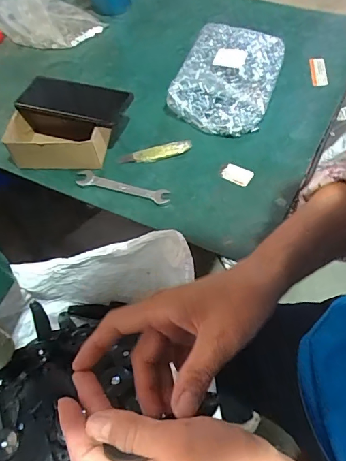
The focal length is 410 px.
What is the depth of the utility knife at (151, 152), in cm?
61.9
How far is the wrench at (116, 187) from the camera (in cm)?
57.2
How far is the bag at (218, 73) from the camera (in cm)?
68.8
